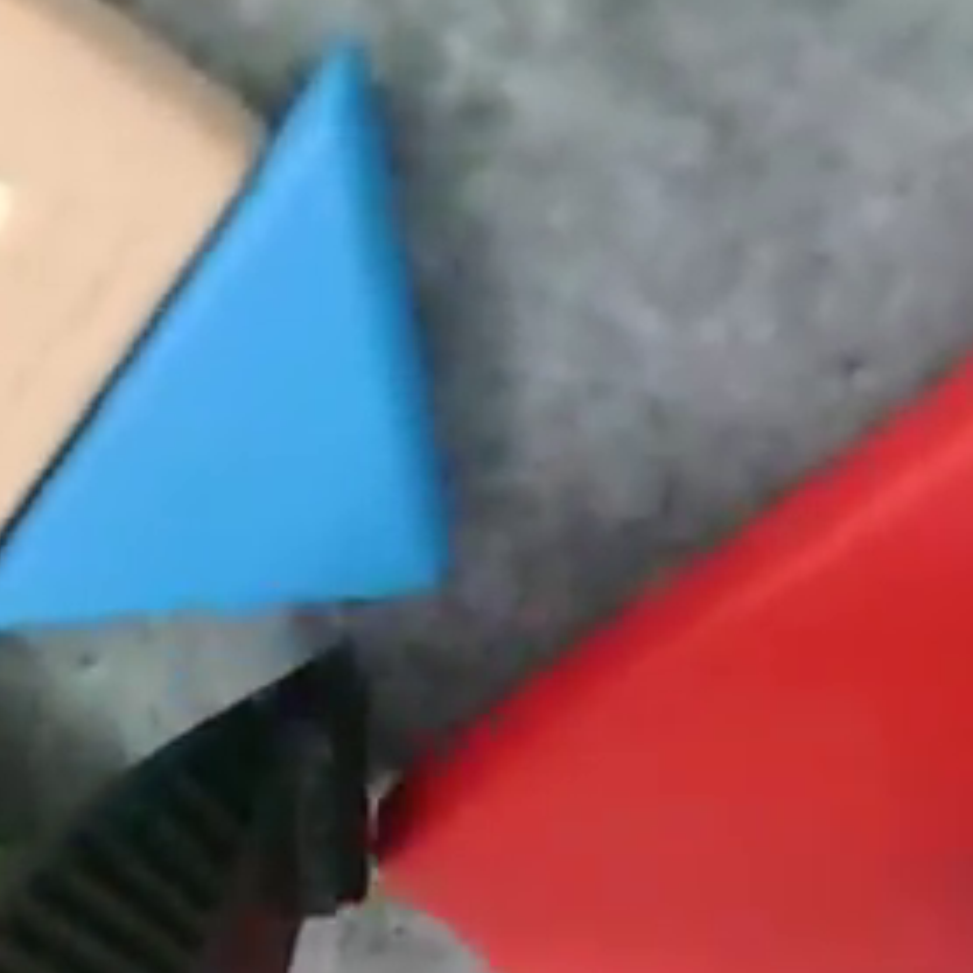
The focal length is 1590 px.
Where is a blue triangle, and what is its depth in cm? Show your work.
Location: (243, 446)
Edge pixels: (146, 336), (446, 536)
Apparent size = √((446 - 146)² + (536 - 336)²) = 361 px
True size ≈ 2.4 cm
Depth = focal length · true size / apparent size = 1590 · 2.4 / 361 = 10.6 cm
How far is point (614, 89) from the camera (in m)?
0.096
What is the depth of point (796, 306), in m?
0.102
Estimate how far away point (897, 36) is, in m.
0.094
